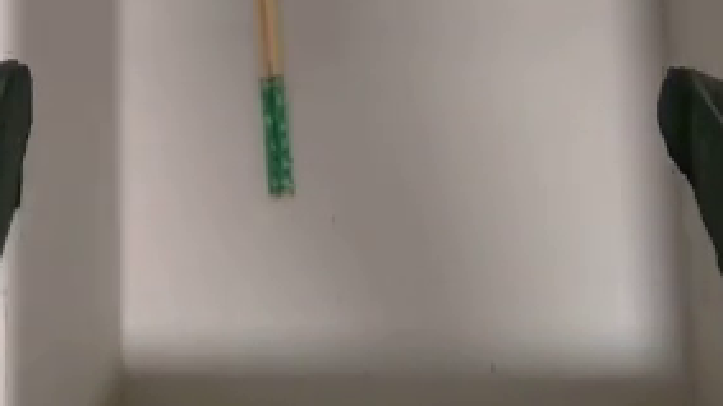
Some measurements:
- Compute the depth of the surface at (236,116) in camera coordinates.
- 51 centimetres
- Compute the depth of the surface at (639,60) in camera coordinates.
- 48 centimetres
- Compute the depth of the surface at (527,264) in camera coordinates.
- 49 centimetres
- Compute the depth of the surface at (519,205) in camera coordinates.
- 49 centimetres
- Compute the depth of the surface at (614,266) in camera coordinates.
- 48 centimetres
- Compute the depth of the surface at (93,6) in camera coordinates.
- 45 centimetres
